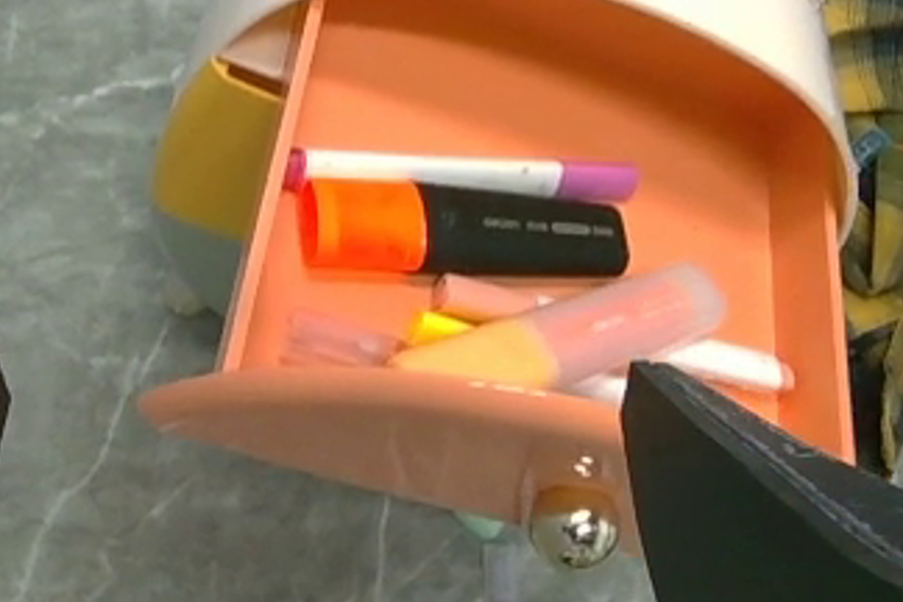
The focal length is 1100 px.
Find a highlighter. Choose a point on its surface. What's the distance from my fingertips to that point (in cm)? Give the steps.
Where the fingertips would meet: pixel (309, 382), depth ≈ 14.9 cm
Highlighter: pixel (360, 224), depth ≈ 30.2 cm
Ahead = object depth − fingertip depth = 30.2 − 14.9 = 15.3 cm
Right of the fingertips ≈ 0.8 cm
Down from the fingertips ≈ -2.5 cm
Total distance = √(ahead² + right² + down²) = √(15.3² + 0.8² + (-2.5)²) = 15.5 cm
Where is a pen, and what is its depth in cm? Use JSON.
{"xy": [497, 558], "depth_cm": 48.4}
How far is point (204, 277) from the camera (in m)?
0.431
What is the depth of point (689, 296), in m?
0.327
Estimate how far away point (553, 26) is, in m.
0.369
